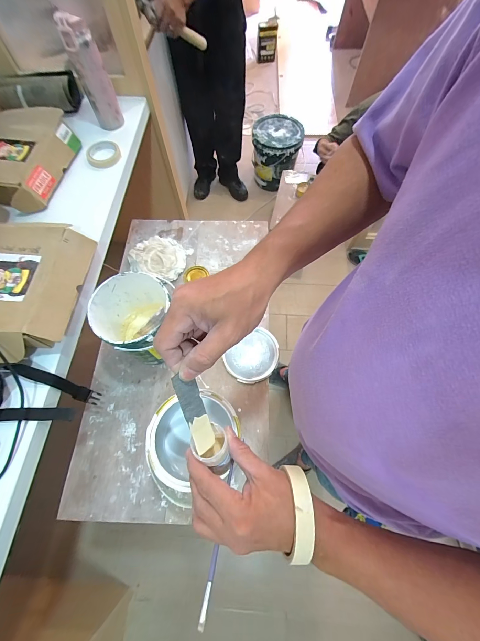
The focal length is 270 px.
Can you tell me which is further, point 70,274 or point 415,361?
point 70,274

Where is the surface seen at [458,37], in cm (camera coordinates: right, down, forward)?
(15.1, -19.5, 18.5)

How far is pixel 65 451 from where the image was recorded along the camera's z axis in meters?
1.056

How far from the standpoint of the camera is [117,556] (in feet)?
3.534

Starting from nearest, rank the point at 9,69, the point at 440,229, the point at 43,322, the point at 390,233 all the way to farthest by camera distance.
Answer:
the point at 440,229 → the point at 390,233 → the point at 43,322 → the point at 9,69

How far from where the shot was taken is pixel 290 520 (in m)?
0.257

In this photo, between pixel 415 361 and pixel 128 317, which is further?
pixel 128 317

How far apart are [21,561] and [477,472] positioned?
5.241 ft

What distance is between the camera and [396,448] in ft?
0.687

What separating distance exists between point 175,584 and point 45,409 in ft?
3.499

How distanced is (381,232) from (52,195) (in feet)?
2.851

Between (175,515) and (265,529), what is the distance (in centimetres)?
45.2

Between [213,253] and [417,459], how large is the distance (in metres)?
0.784

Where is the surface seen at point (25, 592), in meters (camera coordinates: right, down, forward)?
(-0.799, 1.011, 0.998)

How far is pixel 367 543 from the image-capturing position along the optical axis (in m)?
0.253

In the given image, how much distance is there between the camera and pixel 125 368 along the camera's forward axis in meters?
0.726

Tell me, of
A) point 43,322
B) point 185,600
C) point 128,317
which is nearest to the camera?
point 43,322

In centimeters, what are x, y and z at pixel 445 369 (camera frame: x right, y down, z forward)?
(13.3, 3.2, 17.3)

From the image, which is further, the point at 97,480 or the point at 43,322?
the point at 97,480

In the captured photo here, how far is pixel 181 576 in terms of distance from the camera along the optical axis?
1.101 meters

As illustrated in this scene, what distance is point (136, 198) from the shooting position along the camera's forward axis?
1.266 m

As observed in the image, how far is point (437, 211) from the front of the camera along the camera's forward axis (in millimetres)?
181

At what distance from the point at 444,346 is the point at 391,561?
0.702 feet
